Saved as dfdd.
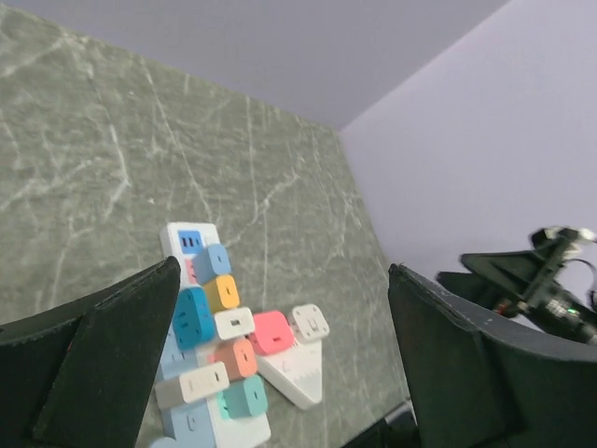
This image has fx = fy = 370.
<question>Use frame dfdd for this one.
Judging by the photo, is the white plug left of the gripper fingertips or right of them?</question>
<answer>left</answer>
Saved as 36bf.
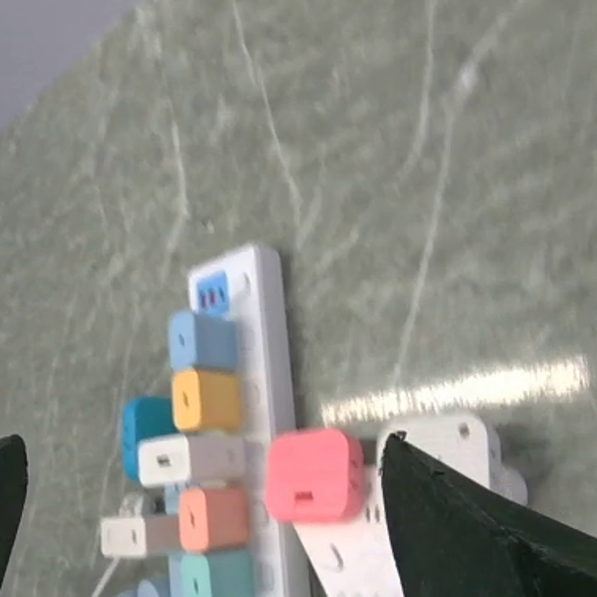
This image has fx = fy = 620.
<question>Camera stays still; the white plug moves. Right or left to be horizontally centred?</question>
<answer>right</answer>
